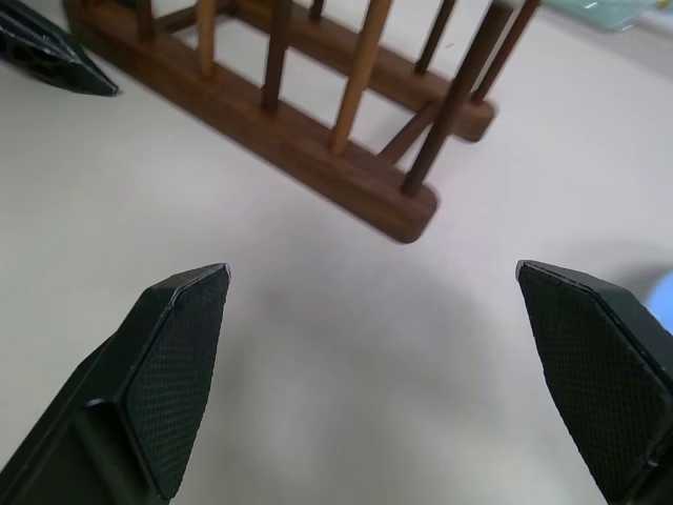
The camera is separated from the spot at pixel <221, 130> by 201 mm.
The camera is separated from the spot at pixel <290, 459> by 118 mm.
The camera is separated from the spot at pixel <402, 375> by 140 mm.
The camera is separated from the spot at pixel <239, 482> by 108 mm.
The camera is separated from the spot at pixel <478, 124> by 233 mm.
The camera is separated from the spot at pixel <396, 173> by 186 mm.
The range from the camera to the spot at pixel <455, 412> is 132 mm.
